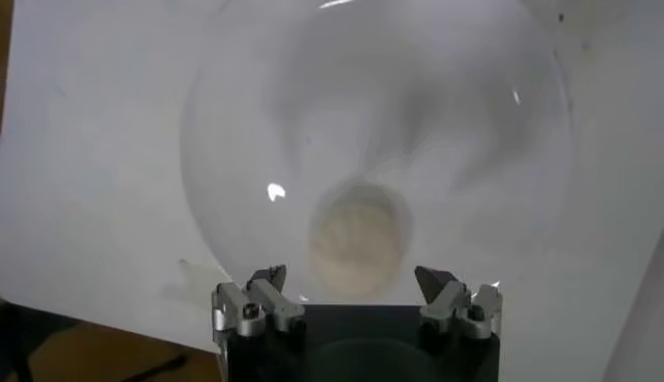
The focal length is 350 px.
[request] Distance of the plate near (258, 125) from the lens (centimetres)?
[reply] Estimated at 28.8 cm.
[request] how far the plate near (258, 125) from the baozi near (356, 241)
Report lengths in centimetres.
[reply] Roughly 13.0 cm in a straight line.
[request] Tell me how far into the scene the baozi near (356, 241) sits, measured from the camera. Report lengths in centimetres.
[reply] About 30.5 cm from the camera.
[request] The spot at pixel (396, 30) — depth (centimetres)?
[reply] The camera is 27.4 cm from the spot at pixel (396, 30).
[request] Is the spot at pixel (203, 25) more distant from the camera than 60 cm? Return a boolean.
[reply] false
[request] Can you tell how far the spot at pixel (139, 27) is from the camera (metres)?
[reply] About 0.290 m.
